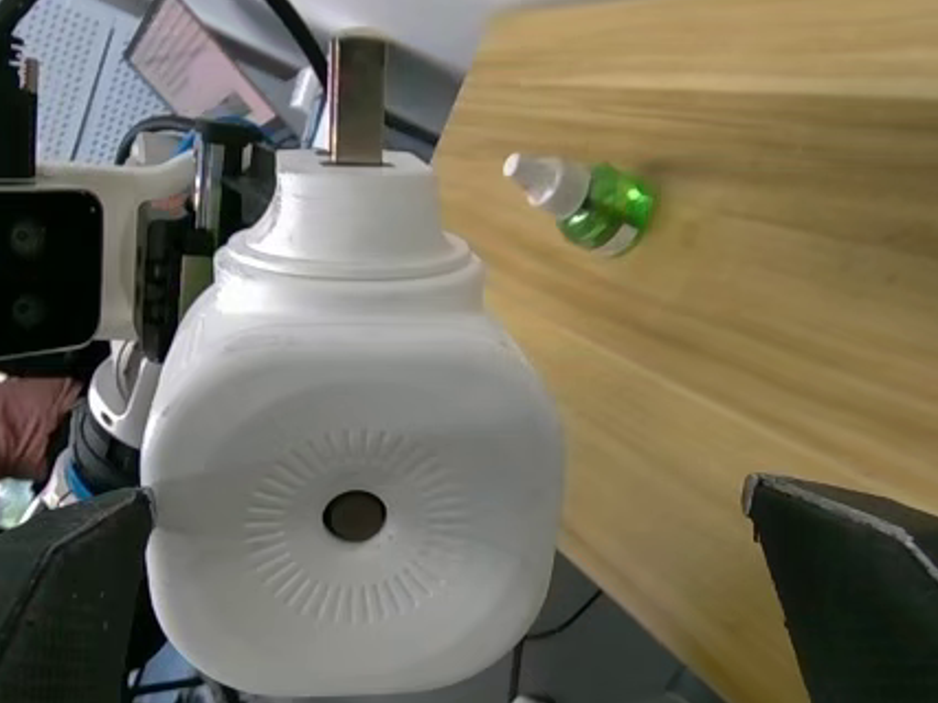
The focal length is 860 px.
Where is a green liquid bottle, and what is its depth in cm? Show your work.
Location: (603, 207)
Edges: (506, 161), (643, 230)
Size in the image = √((643 - 506)² + (230 - 161)²) = 153 px
Actual size ≈ 8.0 cm
Distance = focal length · actual size / size in the image = 860 · 8.0 / 153 = 45.0 cm
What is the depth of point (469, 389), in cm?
10.3
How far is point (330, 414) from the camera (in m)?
0.10
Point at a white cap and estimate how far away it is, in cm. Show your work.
Location: (552, 181)
Edges: (505, 160), (584, 199)
Size in the image = √((584 - 505)² + (199 - 160)²) = 88 px
Actual size ≈ 4.4 cm
Distance = focal length · actual size / size in the image = 860 · 4.4 / 88 = 43.0 cm
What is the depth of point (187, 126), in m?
0.23
